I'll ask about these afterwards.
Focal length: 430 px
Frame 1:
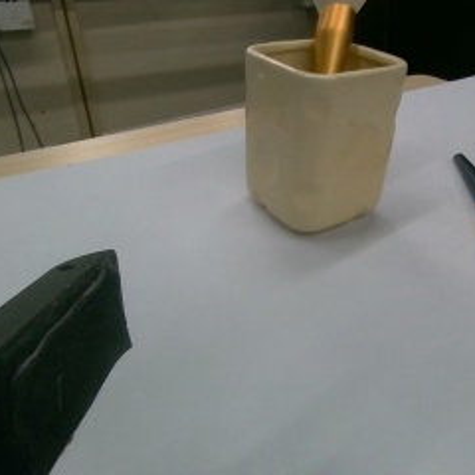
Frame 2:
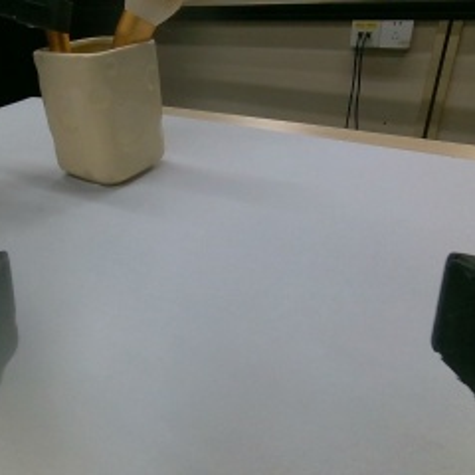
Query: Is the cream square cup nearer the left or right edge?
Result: left
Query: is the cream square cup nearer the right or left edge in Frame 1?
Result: right
